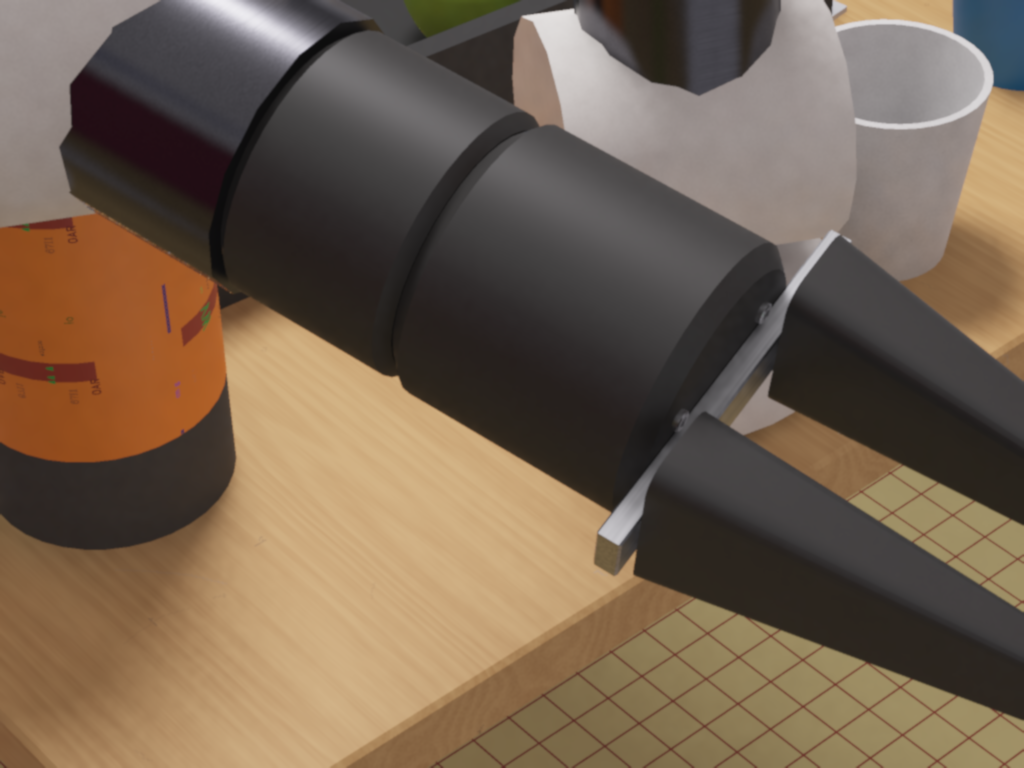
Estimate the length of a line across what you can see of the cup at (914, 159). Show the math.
Real size: about 9.7 cm
Endpoints: (913, 22), (916, 276)
Size in pixels = sqrt((916 - 913)^2 + (276 - 22)^2) = 254 px
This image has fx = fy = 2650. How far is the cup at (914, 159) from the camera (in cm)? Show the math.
Distance = focal length * real size / size in pixels = 2650 * 9.7 / 254 = 101.2 cm
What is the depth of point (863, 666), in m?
1.867
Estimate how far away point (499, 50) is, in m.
1.024
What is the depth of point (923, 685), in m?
1.852
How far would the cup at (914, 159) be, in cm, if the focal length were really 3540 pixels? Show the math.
Distance = focal length * real size / size in pixels = 3540 * 9.7 / 254 = 135.2 cm
